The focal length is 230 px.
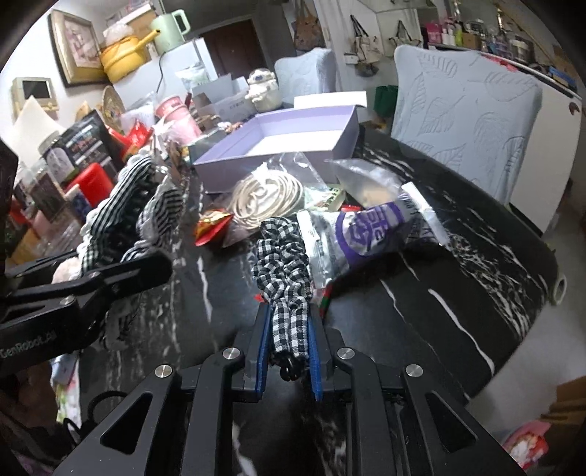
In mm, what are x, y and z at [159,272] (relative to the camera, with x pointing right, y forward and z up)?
(-72, 111, -13)

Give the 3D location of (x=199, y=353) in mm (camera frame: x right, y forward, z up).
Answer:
(-76, 167, -89)

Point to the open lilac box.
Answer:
[286,146]

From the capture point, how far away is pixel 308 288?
120 millimetres

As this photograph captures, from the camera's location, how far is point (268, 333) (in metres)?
0.095

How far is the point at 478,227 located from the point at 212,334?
0.937 feet

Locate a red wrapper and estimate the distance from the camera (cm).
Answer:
(212,227), 22.8 cm

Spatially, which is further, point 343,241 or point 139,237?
point 343,241

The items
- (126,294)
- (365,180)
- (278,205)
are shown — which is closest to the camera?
(126,294)

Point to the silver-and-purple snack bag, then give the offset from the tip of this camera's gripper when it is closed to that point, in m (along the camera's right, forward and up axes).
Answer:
(370, 230), offset (0.058, 0.026, 0.050)

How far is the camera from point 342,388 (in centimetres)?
6.4

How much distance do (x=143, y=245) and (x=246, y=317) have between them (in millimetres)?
106

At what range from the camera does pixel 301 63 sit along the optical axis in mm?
644

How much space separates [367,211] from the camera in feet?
0.536

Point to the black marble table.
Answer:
[458, 278]

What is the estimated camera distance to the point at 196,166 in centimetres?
31.2

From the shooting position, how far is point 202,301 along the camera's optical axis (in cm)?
20.4

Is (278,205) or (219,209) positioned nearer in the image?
(278,205)

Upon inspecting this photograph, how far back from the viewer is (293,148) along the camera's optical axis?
0.380 m

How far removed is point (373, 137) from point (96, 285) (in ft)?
1.429

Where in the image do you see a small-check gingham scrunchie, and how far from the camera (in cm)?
(286, 271), 12.4 cm

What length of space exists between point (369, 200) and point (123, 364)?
31.1 cm
